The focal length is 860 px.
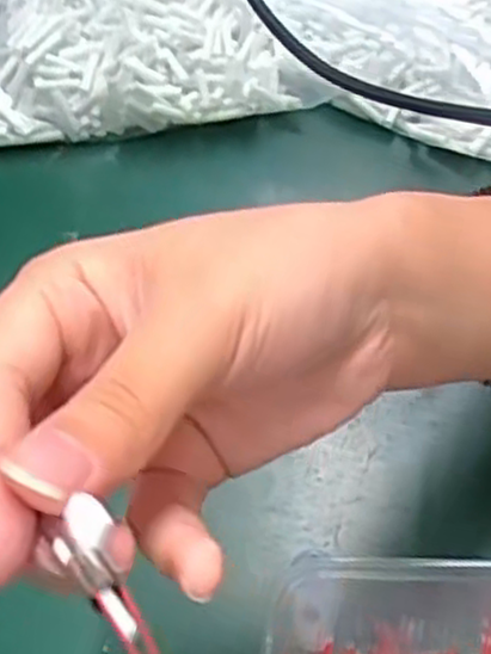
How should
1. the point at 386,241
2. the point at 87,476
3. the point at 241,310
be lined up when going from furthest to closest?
1. the point at 386,241
2. the point at 241,310
3. the point at 87,476

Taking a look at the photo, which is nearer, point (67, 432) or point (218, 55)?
point (67, 432)

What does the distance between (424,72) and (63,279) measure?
0.31m

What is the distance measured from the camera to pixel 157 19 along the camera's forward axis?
45.0 centimetres

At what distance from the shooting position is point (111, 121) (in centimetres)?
44.5

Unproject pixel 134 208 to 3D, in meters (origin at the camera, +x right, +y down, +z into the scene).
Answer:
(-0.054, -0.059, 0.431)

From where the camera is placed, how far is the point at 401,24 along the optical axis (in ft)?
1.43

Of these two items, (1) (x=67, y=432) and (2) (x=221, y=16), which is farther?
(2) (x=221, y=16)

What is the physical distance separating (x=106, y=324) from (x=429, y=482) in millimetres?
203

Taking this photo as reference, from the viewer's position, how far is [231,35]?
0.45 metres

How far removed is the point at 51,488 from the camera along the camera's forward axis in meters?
0.14

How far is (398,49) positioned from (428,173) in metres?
0.07

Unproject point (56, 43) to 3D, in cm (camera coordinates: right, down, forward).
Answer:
(-9.4, -14.3, 43.7)

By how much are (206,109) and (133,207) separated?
0.06 m

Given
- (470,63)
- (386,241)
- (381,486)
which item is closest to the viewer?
(386,241)

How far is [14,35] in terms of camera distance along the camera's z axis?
448mm

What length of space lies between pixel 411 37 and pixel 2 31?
0.694 feet

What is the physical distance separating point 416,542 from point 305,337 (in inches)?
7.34

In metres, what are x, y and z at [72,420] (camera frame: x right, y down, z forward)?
(-0.029, 0.016, 0.153)

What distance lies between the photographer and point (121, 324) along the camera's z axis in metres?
0.18

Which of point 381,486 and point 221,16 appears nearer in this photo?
point 381,486

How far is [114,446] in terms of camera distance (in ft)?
0.50

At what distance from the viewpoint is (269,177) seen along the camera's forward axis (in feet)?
1.47
